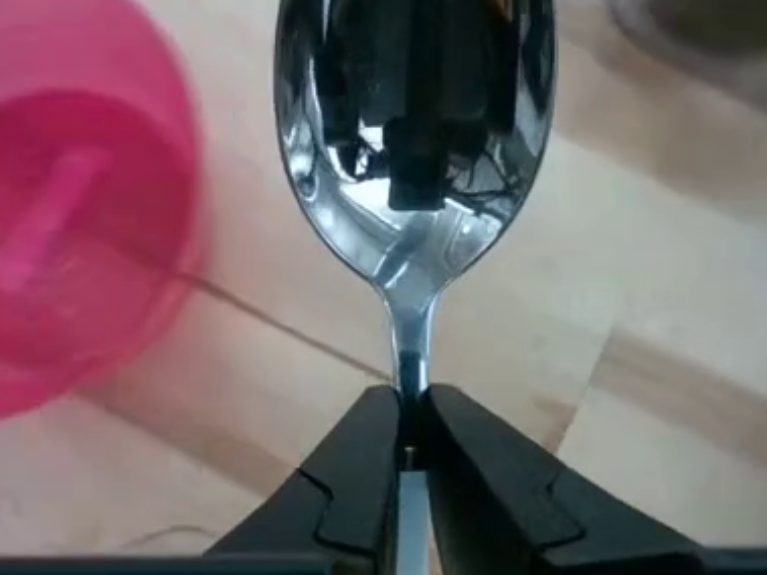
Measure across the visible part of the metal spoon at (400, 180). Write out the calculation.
Physical size ≈ 3.7 cm
Edges: (290, 180), (533, 180)
Apparent size = 533 - 290 = 243 px
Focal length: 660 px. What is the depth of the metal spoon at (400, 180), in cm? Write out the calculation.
Depth = focal length · physical size / apparent size = 660 · 3.7 / 243 = 10.0 cm
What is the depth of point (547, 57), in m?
0.098
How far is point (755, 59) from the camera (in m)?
0.191
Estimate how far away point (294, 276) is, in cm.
19.5
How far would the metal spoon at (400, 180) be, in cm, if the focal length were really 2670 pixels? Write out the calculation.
Depth = focal length · physical size / apparent size = 2670 · 3.7 / 243 = 40.7 cm
